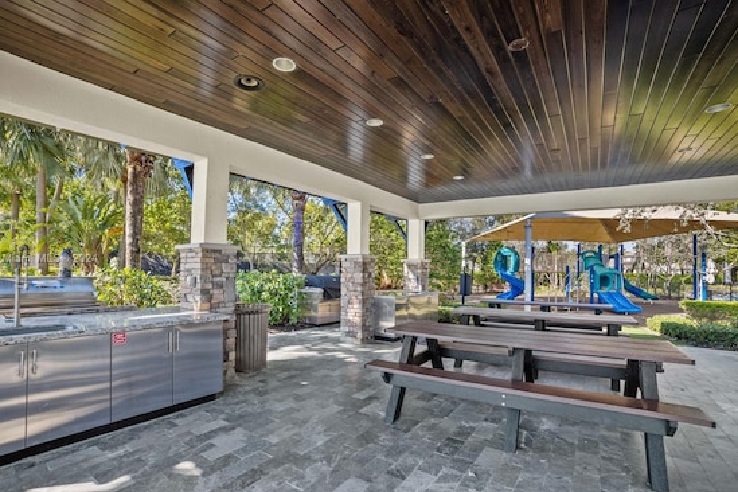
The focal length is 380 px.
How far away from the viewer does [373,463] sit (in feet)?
8.54

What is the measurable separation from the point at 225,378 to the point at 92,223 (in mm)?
5726

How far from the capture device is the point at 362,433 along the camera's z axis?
3.08 meters

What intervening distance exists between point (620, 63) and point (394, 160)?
289 cm

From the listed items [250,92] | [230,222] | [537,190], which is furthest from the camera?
[230,222]

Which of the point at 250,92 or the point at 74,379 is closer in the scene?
the point at 74,379

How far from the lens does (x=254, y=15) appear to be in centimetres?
233

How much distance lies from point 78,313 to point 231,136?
2.53 m

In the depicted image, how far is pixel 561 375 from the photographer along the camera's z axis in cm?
496

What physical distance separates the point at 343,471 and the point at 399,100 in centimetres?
303

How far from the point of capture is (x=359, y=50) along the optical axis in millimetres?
2702

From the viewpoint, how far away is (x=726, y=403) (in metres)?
4.05

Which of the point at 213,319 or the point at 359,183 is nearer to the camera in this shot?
the point at 213,319

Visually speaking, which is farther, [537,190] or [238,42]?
[537,190]

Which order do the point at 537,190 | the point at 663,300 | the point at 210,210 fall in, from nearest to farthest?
the point at 210,210 < the point at 537,190 < the point at 663,300

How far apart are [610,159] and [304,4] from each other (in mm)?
4716

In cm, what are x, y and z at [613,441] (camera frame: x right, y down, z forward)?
(198, 159, 308)

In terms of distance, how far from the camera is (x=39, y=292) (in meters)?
3.89

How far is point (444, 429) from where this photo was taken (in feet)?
10.6

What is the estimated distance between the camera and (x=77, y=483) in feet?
7.36

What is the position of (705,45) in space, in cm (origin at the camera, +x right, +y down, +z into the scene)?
(224, -134, 265)

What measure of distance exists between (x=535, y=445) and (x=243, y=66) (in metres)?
3.72

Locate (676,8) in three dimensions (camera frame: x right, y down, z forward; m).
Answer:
(1.77, -1.37, 2.30)
